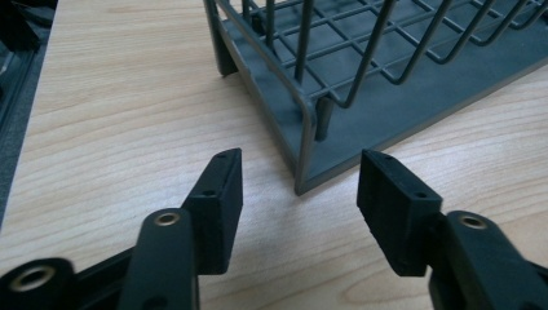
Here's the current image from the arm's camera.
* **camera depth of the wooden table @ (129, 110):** 16 cm
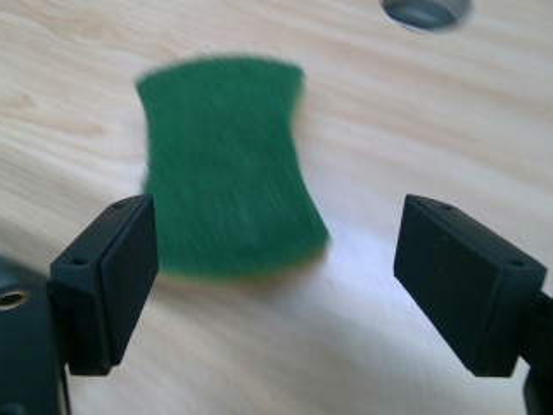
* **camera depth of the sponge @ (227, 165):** 14 cm
